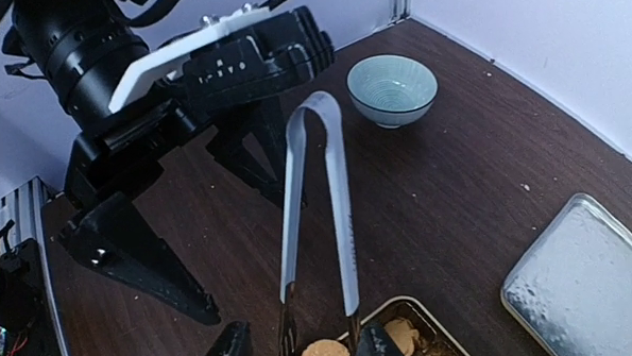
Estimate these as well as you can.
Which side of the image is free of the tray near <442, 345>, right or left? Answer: Left.
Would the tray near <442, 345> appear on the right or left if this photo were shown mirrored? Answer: Left.
